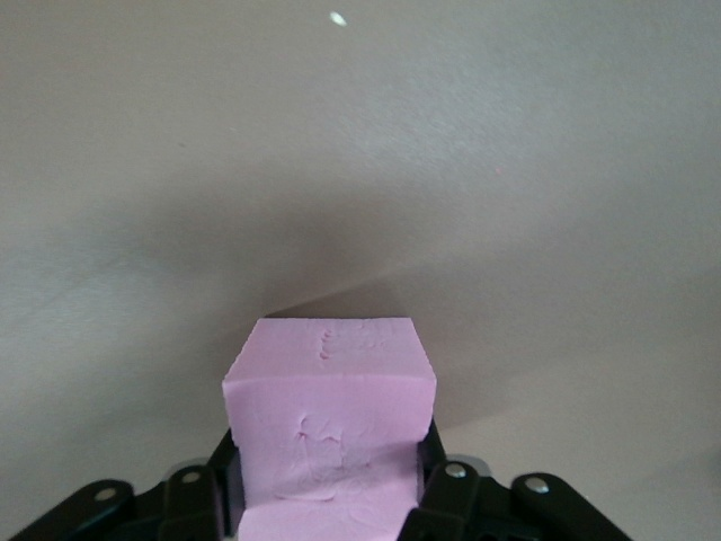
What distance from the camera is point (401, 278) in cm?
18.1

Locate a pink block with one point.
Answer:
[329,416]

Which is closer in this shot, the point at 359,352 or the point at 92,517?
the point at 92,517

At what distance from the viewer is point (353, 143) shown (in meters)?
0.170

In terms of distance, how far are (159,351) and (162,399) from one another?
2.2cm

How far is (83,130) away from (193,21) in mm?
59

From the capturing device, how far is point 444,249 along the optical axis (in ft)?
0.587

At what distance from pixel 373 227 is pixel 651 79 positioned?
0.123 meters

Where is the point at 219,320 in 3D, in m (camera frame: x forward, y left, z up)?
(0.182, 0.060, -0.020)

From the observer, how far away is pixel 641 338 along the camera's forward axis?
0.188 meters

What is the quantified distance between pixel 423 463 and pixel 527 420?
92 millimetres

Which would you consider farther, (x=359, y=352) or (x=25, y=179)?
(x=25, y=179)

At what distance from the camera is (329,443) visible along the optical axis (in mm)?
132

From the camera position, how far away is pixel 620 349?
189 millimetres

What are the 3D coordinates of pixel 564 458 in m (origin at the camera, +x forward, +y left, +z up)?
(0.198, -0.092, -0.085)

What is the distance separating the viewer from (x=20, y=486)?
194 mm

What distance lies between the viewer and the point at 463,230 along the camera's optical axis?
178 millimetres

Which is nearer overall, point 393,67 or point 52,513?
point 52,513
